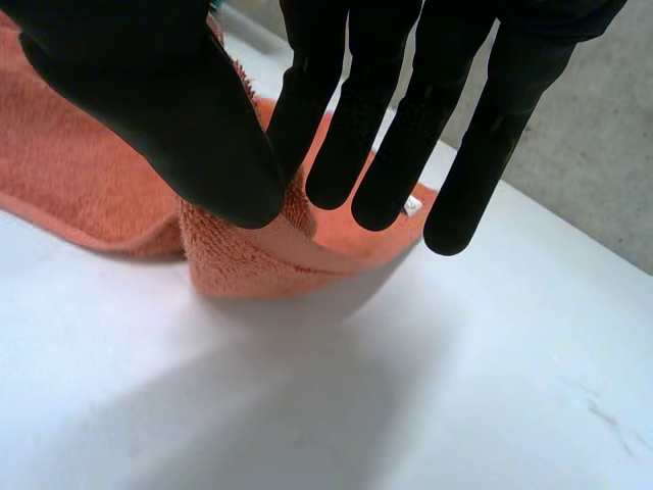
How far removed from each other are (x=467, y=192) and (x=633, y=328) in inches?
13.71

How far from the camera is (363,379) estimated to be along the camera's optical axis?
188 mm

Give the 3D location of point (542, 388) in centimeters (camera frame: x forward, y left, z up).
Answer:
(23.7, -13.1, -8.7)

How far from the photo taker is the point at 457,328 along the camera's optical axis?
0.823 ft

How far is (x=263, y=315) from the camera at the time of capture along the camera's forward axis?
19.4 cm

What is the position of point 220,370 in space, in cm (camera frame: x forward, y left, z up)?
(16.3, 4.1, -5.2)

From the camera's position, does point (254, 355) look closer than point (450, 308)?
Yes

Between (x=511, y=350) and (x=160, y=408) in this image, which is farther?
(x=511, y=350)

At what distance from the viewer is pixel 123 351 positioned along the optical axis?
0.153 m

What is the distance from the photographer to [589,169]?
1.771 feet

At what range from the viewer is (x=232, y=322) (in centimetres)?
18.4

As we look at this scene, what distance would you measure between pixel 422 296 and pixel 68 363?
0.197 m

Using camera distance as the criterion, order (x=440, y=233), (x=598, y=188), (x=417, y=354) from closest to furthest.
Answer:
(x=440, y=233), (x=417, y=354), (x=598, y=188)

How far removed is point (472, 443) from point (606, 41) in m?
0.544

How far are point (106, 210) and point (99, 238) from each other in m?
0.022

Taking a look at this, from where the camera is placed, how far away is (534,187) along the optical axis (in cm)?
58.6

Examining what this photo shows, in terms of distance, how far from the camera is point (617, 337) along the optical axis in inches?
13.08

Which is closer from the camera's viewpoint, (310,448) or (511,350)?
(310,448)

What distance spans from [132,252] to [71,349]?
5.6 cm

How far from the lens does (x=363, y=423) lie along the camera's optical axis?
16.9cm

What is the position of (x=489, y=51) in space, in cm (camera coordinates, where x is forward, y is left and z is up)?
(57.8, -24.1, 27.5)

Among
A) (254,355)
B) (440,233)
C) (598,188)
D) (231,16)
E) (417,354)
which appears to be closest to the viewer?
(440,233)

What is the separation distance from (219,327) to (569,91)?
56.8cm
